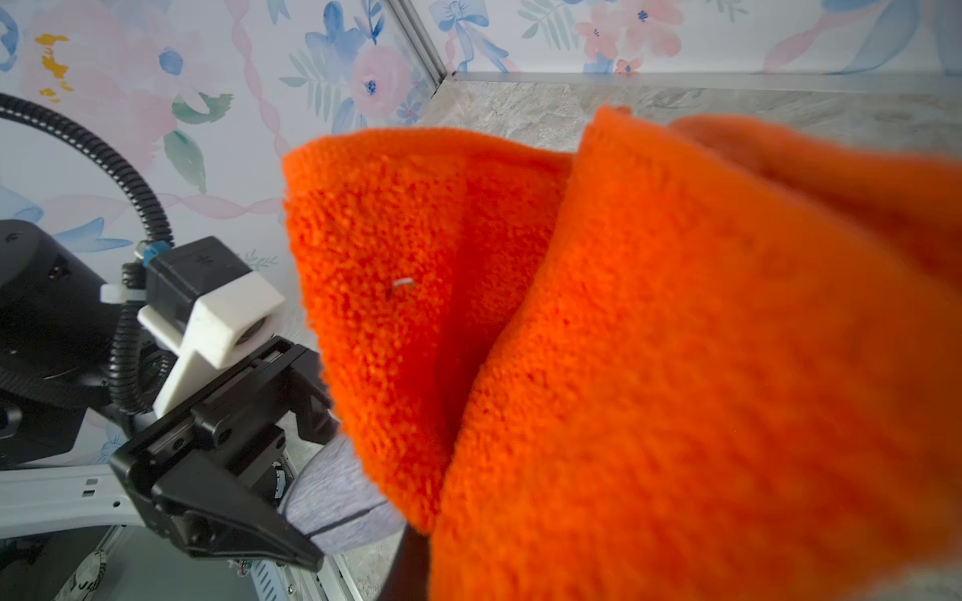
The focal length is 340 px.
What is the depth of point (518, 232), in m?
0.071
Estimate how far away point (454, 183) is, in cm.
6.7
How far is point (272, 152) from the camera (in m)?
0.623
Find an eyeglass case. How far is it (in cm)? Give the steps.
Pixel: (338, 507)
Opposite edges: (307, 464), (362, 545)
Apparent size = √((362 − 307)² + (545 − 464)²) = 98 px
Actual size ≈ 4.5 cm
Distance = focal length × actual size ÷ apparent size = 340 × 4.5 ÷ 98 = 15.6 cm
